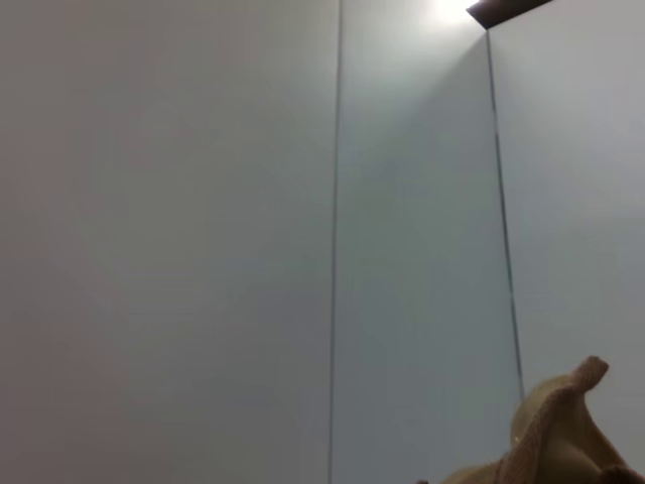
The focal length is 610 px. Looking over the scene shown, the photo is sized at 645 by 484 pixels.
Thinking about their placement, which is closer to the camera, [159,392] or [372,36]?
[159,392]

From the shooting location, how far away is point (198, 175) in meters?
0.586

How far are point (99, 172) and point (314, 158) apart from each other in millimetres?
280

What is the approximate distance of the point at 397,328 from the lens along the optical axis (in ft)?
2.506

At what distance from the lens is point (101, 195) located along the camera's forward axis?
50.7cm

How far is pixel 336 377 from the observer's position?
0.662m

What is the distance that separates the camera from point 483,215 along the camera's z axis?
1.001 m

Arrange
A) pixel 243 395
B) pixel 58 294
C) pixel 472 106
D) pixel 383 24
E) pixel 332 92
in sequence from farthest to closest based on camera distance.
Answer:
pixel 472 106 → pixel 383 24 → pixel 332 92 → pixel 243 395 → pixel 58 294

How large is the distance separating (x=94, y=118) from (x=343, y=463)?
1.360ft

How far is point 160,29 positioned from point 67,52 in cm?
10.8

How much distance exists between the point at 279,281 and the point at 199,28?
27.1 cm

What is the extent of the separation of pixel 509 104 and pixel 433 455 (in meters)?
0.653

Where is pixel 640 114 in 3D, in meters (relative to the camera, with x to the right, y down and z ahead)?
(0.492, -0.198, 0.941)

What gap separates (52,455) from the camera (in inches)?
17.12

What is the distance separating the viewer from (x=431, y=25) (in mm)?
1019

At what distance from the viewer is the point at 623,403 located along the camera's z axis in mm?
847

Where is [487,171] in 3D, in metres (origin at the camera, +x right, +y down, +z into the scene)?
(0.291, -0.124, 1.048)

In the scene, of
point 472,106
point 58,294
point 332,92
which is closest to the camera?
point 58,294

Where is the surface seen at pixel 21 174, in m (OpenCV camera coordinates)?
(-0.219, -0.052, 0.463)

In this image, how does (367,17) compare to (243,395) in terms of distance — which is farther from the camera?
(367,17)

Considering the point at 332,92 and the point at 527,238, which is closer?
the point at 332,92

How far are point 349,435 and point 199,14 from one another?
46.6 cm

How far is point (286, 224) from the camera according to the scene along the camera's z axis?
2.167 ft
